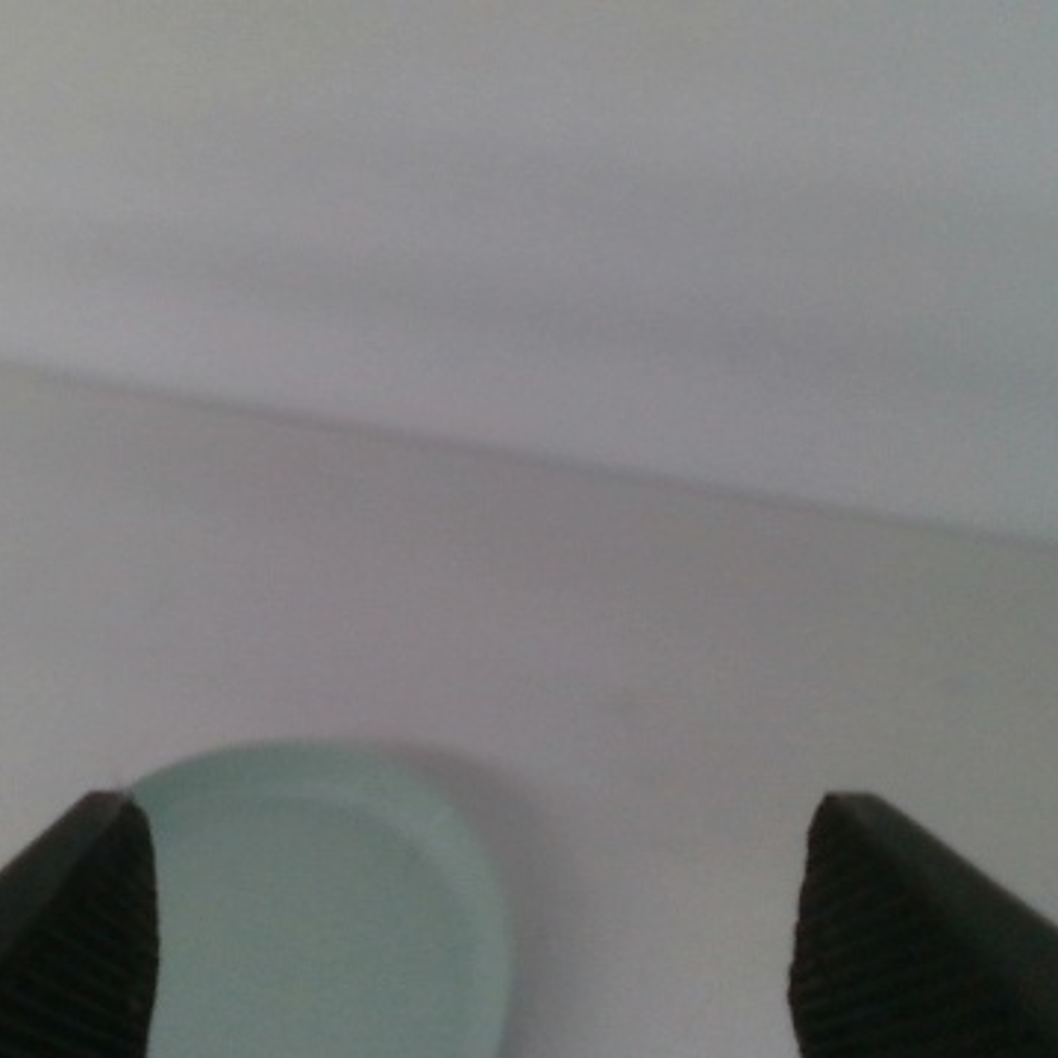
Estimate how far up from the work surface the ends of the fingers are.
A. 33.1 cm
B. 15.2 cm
A
